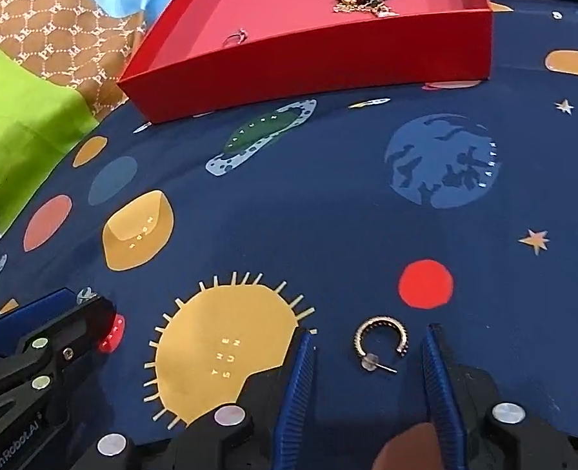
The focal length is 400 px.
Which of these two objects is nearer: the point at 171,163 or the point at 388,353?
the point at 388,353

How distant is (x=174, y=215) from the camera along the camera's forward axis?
201 millimetres

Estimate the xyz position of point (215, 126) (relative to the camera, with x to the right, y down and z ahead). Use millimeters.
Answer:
(-48, -68, 245)

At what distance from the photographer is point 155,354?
153 mm

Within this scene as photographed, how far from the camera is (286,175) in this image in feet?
0.62

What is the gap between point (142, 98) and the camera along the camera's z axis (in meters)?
0.26

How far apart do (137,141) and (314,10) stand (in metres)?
0.17

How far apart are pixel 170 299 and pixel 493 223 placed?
0.449ft

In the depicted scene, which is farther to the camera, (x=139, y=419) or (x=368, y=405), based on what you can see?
(x=139, y=419)

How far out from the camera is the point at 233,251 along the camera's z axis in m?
0.17

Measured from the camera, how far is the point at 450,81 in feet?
0.67

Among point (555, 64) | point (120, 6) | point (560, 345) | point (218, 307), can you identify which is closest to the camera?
point (560, 345)

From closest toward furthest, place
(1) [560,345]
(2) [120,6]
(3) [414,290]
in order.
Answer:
(1) [560,345]
(3) [414,290]
(2) [120,6]

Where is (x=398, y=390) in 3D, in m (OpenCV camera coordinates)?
(0.033, 0.049, 0.115)

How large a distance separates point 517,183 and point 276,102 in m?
0.15

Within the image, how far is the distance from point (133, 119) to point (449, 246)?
27.3cm

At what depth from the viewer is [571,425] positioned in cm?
8.6

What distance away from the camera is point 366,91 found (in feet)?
0.71

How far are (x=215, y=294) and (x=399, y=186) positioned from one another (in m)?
0.09

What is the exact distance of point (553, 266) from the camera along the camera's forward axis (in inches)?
4.70

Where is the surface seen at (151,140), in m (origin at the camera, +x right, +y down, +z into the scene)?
(-0.098, -0.065, 0.265)

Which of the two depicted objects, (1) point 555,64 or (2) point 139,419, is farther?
(1) point 555,64

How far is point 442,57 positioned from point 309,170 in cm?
9.7
